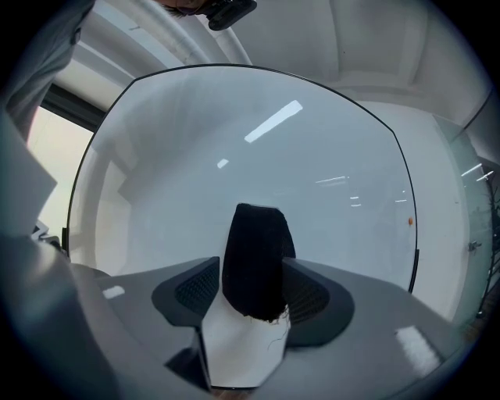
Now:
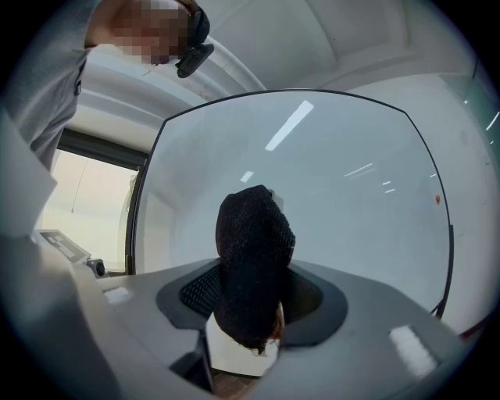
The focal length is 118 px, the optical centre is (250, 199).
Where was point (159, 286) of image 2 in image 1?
on the gripper
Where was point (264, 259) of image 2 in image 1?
moved
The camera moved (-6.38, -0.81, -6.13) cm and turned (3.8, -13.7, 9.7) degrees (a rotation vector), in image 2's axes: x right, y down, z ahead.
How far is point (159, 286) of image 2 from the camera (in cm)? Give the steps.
Same point in image 1: it moves with the camera, so can't triangulate
Depth ≈ 4.5 cm
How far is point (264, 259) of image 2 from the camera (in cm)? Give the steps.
Same point in image 1: it moved, so can't triangulate
Depth ≈ 8.1 cm
